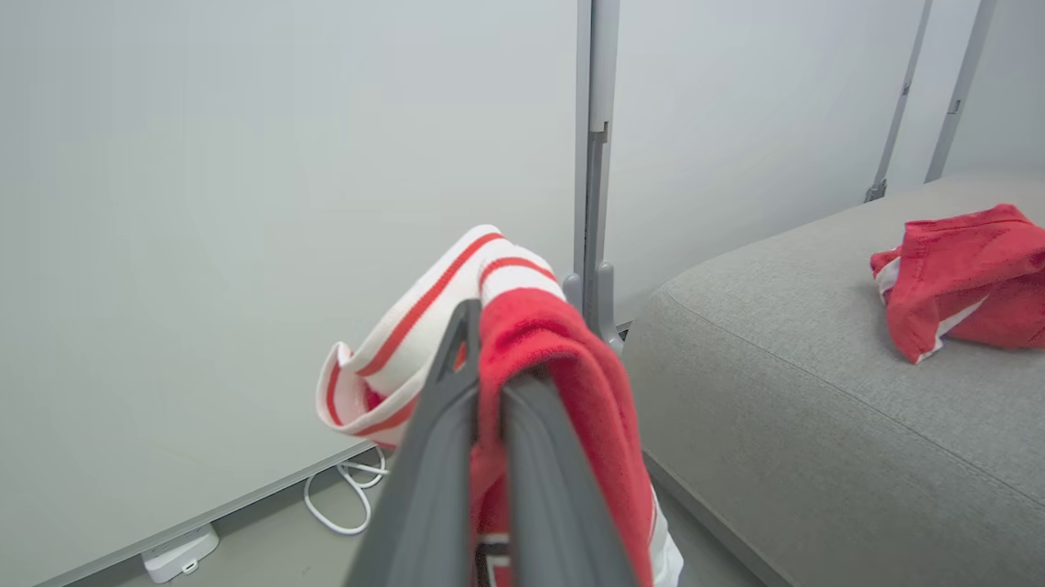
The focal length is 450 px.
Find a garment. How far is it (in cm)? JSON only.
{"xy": [980, 278], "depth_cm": 34.0}
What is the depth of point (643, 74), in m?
0.732
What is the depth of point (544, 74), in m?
0.642
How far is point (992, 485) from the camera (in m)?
0.295
